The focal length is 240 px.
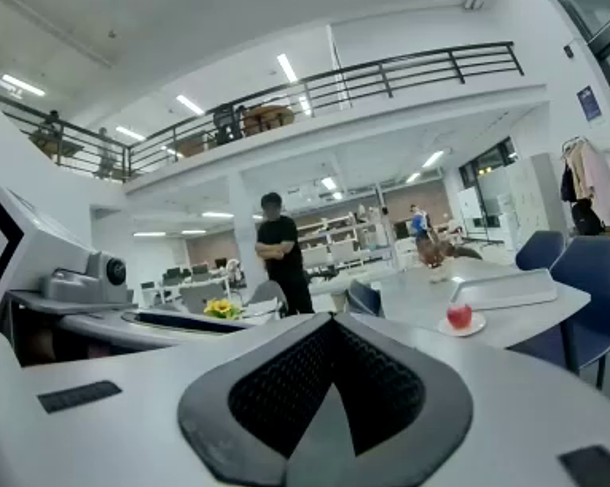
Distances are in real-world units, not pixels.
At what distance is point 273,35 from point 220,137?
2.12m

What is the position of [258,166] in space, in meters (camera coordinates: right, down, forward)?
(-0.701, -1.122, 3.429)

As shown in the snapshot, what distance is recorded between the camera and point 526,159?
2.94m

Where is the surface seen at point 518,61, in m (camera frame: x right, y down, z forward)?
(3.741, -3.072, 2.486)

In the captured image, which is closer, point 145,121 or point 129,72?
point 129,72

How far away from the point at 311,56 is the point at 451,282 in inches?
234.65

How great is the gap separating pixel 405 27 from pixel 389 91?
1.58 metres

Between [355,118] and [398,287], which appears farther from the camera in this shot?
[355,118]

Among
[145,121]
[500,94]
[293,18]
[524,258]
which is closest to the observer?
[524,258]

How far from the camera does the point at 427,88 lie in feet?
9.15

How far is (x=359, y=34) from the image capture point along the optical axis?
10.412ft

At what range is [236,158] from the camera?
11.402 feet

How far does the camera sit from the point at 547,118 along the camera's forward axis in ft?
8.03

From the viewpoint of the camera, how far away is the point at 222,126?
12.347ft

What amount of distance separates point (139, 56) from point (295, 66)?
355.0cm

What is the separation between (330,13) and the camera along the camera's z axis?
9.864 feet

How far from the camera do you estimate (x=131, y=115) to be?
18.497 feet

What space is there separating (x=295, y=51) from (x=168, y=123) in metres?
4.41

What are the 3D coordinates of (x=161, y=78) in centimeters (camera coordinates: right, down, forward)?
(-300.2, -314.7, 382.6)

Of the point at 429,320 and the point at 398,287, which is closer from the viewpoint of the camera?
the point at 429,320

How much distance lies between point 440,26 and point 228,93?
17.567 ft

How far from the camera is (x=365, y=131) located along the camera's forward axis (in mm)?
3025

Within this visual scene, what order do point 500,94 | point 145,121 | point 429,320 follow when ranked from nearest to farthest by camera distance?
point 429,320
point 500,94
point 145,121
